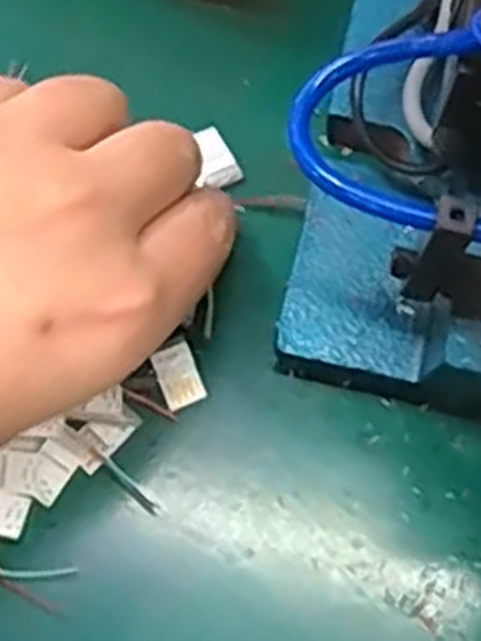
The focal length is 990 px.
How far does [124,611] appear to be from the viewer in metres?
0.282

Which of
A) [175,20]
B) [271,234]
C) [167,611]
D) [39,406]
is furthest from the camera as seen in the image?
[175,20]

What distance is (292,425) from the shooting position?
0.983ft

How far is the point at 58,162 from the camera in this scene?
0.231 meters

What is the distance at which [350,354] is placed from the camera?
290mm

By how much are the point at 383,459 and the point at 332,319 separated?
0.043m

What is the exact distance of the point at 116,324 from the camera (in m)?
0.227

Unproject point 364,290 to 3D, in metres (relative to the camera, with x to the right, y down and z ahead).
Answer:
(0.037, -0.009, 0.297)

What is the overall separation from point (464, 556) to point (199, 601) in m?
0.074

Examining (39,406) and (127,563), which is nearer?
(39,406)

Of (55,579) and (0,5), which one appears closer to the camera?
(55,579)

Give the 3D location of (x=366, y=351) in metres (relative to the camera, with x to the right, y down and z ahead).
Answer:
(0.037, 0.009, 0.290)

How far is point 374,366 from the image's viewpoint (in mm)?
289

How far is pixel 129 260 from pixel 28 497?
90mm

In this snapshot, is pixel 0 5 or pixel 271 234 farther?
pixel 0 5

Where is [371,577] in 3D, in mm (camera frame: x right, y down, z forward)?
(37, 70, 286)

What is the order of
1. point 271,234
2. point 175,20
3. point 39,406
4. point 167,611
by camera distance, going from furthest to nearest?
point 175,20
point 271,234
point 167,611
point 39,406

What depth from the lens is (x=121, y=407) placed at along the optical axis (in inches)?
11.58

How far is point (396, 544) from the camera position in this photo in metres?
0.289

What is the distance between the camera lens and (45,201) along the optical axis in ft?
0.729

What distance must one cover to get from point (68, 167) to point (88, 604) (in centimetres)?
12.0

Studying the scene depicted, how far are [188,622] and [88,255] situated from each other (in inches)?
4.44

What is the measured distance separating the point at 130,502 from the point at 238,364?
4.9 centimetres
